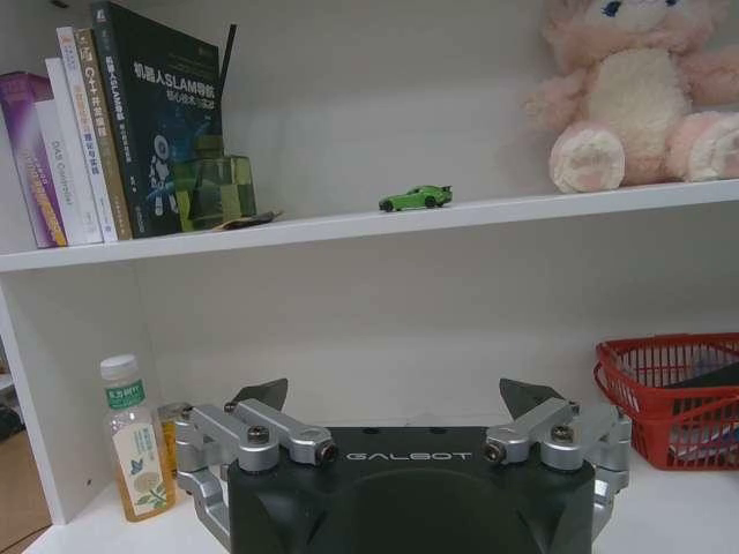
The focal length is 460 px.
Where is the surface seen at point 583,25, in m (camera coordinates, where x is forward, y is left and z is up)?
(0.531, -0.249, 0.303)

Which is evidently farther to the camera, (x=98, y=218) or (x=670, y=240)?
(x=670, y=240)

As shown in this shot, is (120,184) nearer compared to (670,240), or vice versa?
(120,184)

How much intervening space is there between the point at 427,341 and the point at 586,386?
254 mm

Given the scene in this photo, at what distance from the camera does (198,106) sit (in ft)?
2.069

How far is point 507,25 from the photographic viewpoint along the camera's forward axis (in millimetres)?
615

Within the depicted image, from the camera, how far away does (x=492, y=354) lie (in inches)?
27.97

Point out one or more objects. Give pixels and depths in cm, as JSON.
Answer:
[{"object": "tiny green toy car", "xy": [416, 200], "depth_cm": 49.2}]

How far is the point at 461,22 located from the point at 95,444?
0.777 metres

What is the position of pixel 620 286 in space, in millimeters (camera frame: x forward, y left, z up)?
(669, -367, -6)

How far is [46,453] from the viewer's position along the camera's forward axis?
55.1cm

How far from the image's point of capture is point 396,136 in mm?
662

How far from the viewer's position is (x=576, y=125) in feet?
1.626

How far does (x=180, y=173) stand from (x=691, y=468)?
72.9cm

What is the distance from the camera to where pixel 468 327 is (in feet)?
2.318

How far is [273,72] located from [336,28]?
0.110 m

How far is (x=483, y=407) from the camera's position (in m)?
0.729
